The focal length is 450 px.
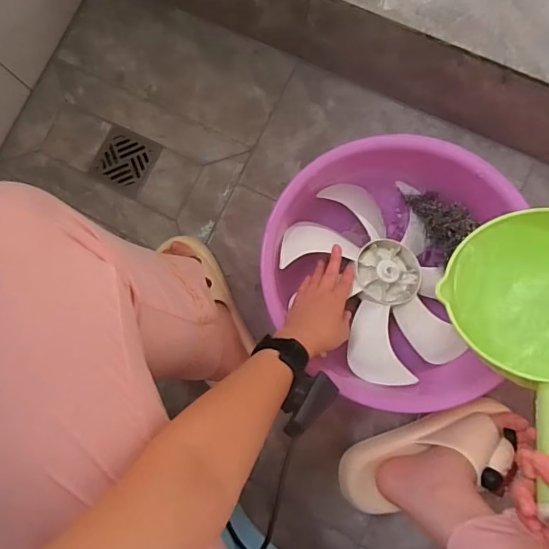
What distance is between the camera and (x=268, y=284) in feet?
1.952

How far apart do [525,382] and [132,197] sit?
572mm

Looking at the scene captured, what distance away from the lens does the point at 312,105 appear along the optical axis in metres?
0.721

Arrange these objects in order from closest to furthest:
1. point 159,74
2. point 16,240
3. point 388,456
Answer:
point 16,240
point 388,456
point 159,74

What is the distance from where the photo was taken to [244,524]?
0.530 metres

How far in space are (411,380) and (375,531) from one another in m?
0.242

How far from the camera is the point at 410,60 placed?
60.5 cm

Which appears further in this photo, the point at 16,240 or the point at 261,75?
the point at 261,75

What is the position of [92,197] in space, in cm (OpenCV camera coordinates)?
(-29.8, -12.6, 69.3)

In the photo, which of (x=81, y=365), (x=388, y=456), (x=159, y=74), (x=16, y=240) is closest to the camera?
(x=16, y=240)

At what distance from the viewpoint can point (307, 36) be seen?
2.120 ft

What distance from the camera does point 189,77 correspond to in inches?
27.77

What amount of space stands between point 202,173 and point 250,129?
10.6 cm

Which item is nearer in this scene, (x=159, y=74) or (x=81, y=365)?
(x=81, y=365)

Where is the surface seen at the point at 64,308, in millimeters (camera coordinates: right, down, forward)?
(-139, 22, 286)

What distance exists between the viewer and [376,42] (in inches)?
23.03

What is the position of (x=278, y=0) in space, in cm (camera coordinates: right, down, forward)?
(0.5, -37.2, 57.9)

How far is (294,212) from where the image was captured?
2.133 feet

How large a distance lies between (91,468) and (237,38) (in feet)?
2.170

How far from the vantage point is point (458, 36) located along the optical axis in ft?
1.756

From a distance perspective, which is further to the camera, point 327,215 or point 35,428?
point 327,215

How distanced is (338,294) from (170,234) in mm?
289

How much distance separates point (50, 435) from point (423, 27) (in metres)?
0.575
